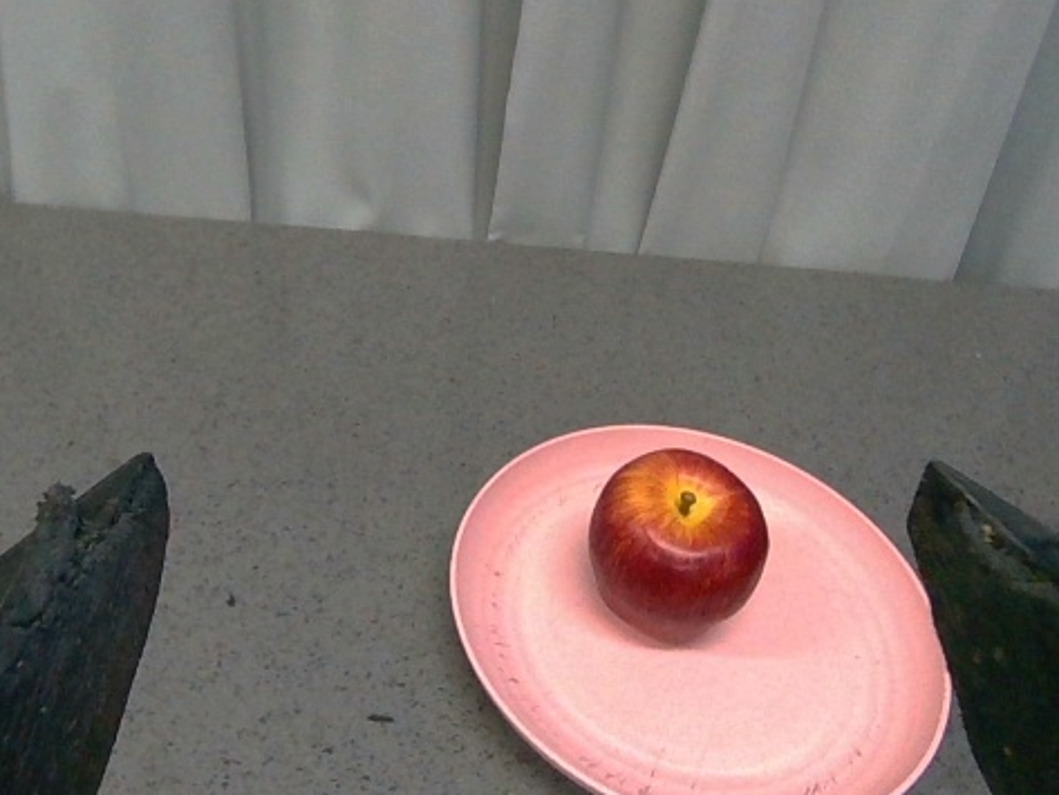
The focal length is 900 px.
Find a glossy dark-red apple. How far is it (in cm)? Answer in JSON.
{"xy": [677, 522], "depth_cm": 38.8}
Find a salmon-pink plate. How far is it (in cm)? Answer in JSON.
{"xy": [786, 726], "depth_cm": 38.0}
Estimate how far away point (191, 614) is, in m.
0.417
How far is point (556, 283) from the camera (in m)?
0.696
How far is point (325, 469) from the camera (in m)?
0.506
